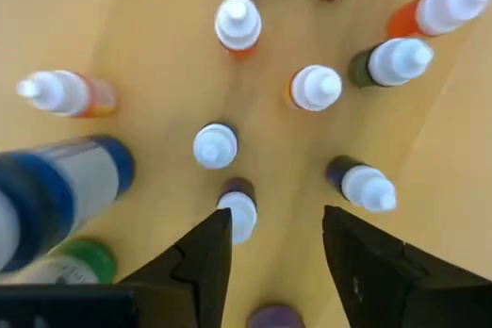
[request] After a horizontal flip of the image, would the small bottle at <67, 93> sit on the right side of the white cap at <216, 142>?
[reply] yes
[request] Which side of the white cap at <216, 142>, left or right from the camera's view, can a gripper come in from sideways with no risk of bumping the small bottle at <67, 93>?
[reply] right
